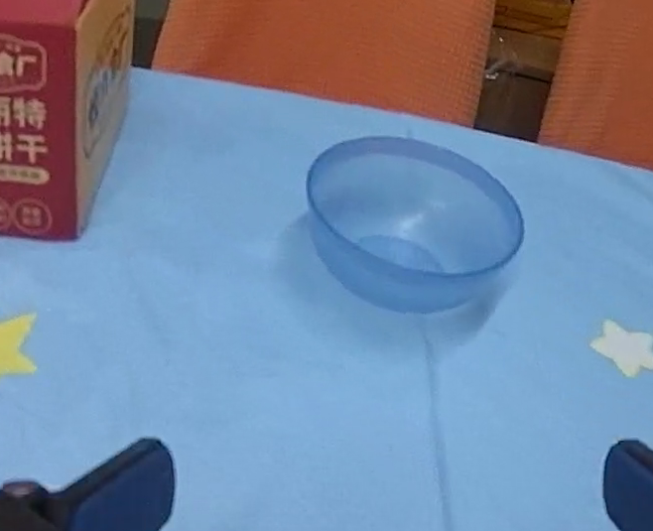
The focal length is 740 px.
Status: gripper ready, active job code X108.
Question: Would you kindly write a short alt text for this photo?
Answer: An empty bowl sits on a star-patterned cloth between the tips of a gripper, with a box and orange fabric behind it.

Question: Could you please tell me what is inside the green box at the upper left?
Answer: The box at the upper left is actually red and tan rather than green, and its contents can't be seen.

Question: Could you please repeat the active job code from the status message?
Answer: The active job code is X108.

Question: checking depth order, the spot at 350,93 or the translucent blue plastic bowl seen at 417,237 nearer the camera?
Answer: The translucent blue plastic bowl seen at 417,237

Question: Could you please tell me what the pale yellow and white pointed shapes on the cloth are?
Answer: They are stars decorating the cloth.

